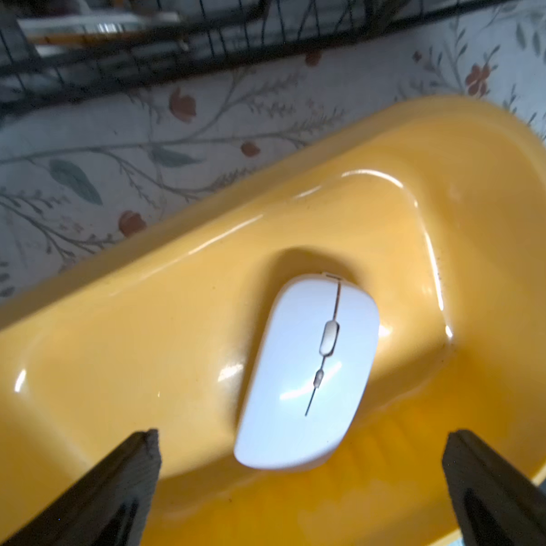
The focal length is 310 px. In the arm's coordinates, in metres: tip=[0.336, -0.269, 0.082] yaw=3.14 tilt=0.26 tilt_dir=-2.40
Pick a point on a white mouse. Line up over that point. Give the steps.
White mouse: pixel (317, 351)
Going straight down, the gripper lands at: (277, 364)
Offset right in the picture ≈ 0.017 m
Offset up in the picture ≈ 0.005 m
Picture right, in the arm's axes = (cos(yaw), sin(yaw)) = (cos(3.14), sin(3.14)) = (-1.000, 0.002)
Picture up, in the arm's axes = (-sin(yaw), cos(yaw)) = (-0.002, -1.000)
Move = offset right · picture right + offset up · picture up = 0.017 · (-1.000, 0.002) + 0.005 · (-0.002, -1.000) = (-0.017, -0.005) m
New position = tip + move = (0.336, -0.269) + (-0.017, -0.005) = (0.319, -0.274) m
Distance to move = √((-0.017)² + (-0.005)²) = 0.018 m
Lined up before moving (within 0.02 m)? 0.018 < 0.02, so yes
